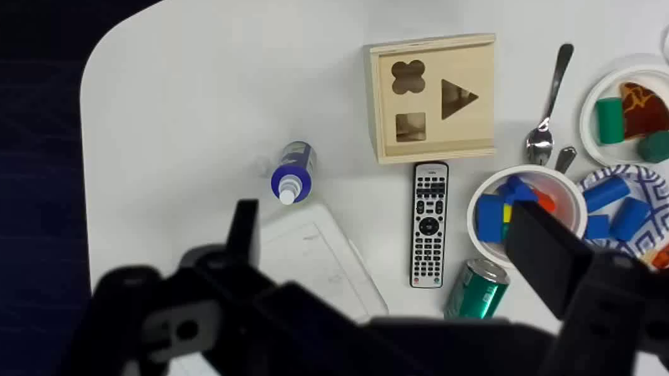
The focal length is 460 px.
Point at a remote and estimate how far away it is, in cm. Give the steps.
Position in the image: (431, 175)
Edge pixels: (412, 224), (445, 225)
Apparent size = √((445 - 412)² + (225 - 224)²) = 33 px
Actual size ≈ 4.9 cm
Depth = focal length · actual size / apparent size = 460 · 4.9 / 33 = 68.3 cm
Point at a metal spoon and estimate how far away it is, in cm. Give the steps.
Position in the image: (540, 137)
Edge pixels: (535, 164), (559, 47)
Apparent size = √((559 - 535)² + (164 - 47)²) = 119 px
Actual size ≈ 16.7 cm
Depth = focal length · actual size / apparent size = 460 · 16.7 / 119 = 64.6 cm
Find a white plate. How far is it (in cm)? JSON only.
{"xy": [657, 77], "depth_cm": 63.7}
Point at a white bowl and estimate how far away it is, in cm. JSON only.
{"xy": [542, 178], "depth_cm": 66.8}
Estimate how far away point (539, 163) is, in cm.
68.1
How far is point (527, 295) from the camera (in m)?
0.745
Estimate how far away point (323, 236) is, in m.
0.609
